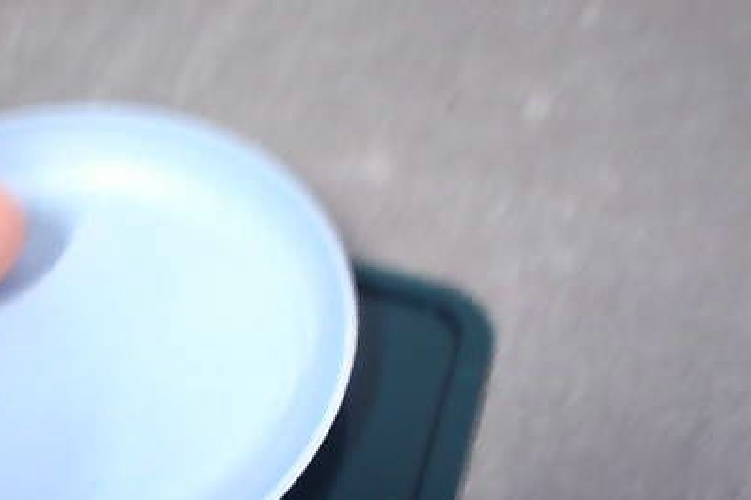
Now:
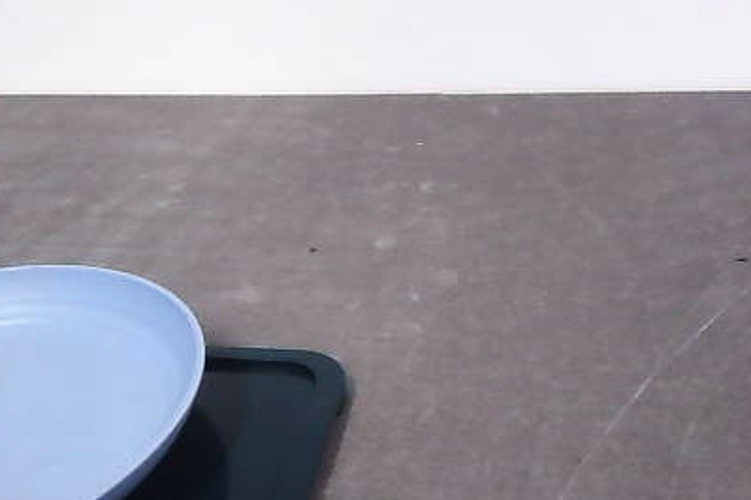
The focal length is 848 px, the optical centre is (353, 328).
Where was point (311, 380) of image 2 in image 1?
[455, 334]
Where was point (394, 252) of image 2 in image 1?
[548, 129]
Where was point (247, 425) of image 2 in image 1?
[383, 382]
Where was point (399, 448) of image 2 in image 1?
[546, 441]
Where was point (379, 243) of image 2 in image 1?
[530, 108]
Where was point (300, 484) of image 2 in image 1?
[443, 482]
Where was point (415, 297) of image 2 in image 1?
[569, 210]
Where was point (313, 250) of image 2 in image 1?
[452, 106]
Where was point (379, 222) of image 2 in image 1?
[531, 72]
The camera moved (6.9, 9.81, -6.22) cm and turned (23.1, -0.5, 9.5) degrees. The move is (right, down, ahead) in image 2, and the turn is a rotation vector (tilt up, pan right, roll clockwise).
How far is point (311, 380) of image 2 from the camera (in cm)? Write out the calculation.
Match in image 1: (455, 334)
Lens distortion: small
Without the rotation = (455, 334) rotated by (-23.1, 0.5, -9.5) degrees = (501, 675)
Parallax in y = 675 - 380 = 295 px
Pixels from centre = 675 - 328 = 347 px
Depth = (focal length · move down - pixels from centre · move ahead) / parallax = (848 · 9.81 - 347 · (-6.22)) / 295 = (8318.88 - (-2158.34)) / 295 = 10477.22 / 295 = 35.5 cm
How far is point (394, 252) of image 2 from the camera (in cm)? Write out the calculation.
Match in image 1: (548, 129)
Lens distortion: small
Without the rotation = (548, 129) rotated by (-23.1, 0.5, -9.5) degrees = (545, 444)
Parallax in y = 444 - 252 = 192 px
Pixels from centre = 444 - 328 = 116 px
Depth = (focal length · move down - pixels from centre · move ahead) / parallax = (848 · 9.81 - 116 · (-6.22)) / 192 = (8318.88 - (-721.52)) / 192 = 9040.4 / 192 = 47.1 cm
